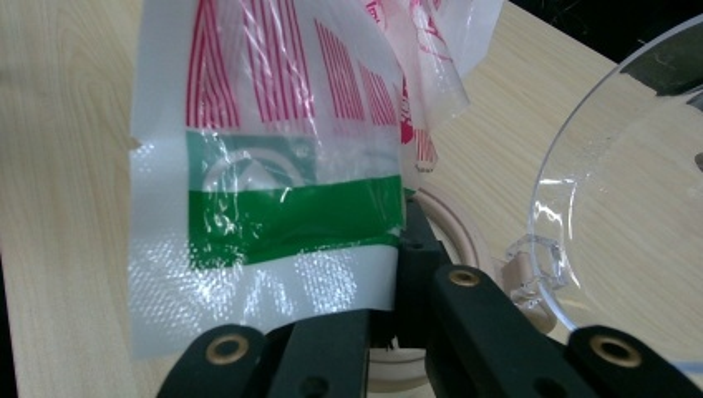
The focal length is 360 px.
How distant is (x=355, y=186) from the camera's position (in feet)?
0.264

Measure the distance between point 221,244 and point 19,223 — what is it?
0.222 meters

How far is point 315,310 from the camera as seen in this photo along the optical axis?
6.8cm

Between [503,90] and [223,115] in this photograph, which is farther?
[503,90]

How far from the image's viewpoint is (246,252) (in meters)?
0.074

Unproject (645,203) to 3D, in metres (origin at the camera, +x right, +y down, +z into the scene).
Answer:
(0.239, 0.004, 0.290)

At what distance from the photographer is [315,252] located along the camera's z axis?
0.075m

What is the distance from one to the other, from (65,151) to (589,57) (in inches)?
21.43

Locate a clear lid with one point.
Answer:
[630,191]

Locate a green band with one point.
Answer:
(290,219)

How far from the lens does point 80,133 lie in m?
0.262

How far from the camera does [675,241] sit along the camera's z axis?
268 millimetres

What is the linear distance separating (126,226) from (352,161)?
19.8cm

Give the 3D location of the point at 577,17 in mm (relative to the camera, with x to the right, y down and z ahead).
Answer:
(1041, -831, 1638)

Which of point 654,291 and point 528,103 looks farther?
point 528,103

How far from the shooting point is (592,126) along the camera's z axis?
11.1 cm

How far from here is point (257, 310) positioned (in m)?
0.069

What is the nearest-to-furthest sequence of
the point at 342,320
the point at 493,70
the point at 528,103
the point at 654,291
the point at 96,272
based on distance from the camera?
the point at 342,320 → the point at 96,272 → the point at 654,291 → the point at 528,103 → the point at 493,70

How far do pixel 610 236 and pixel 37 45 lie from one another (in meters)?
0.501
